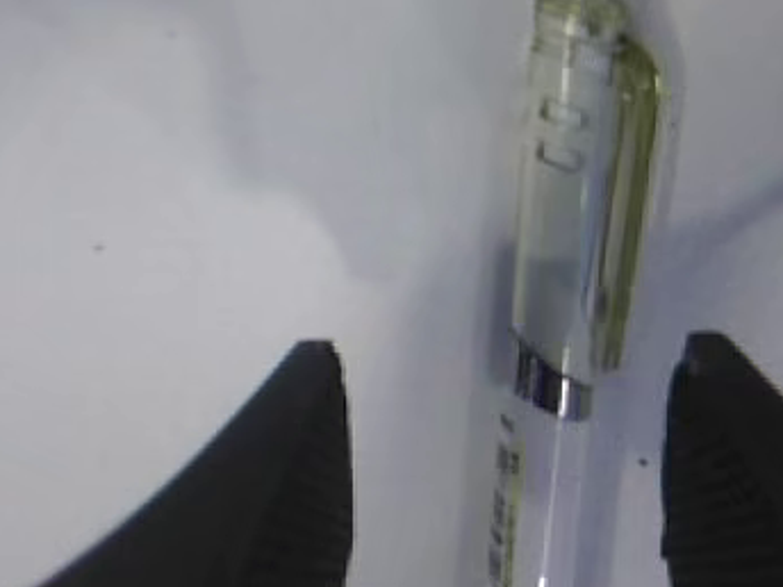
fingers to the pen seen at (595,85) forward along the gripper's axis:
1.9 cm
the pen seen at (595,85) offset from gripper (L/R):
1.1 cm to the right
